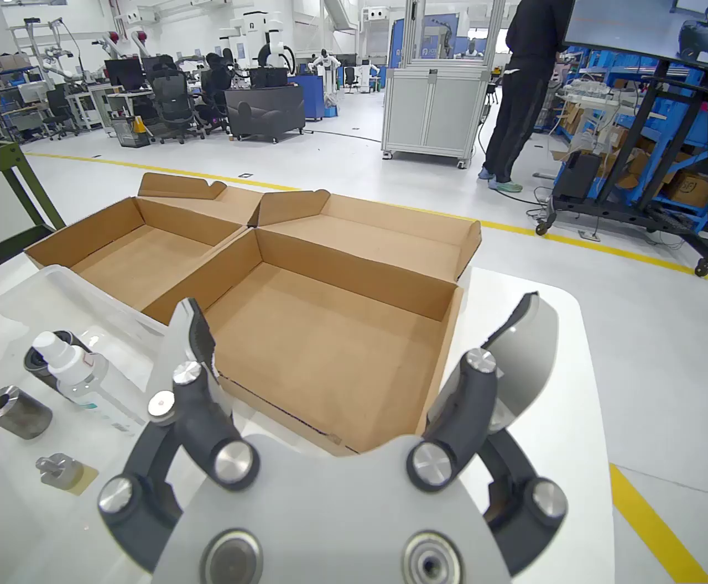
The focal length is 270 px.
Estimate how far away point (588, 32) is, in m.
1.27
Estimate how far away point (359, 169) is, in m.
2.77
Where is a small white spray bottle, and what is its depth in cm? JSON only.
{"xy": [87, 377], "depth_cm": 20.0}
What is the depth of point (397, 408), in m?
0.28
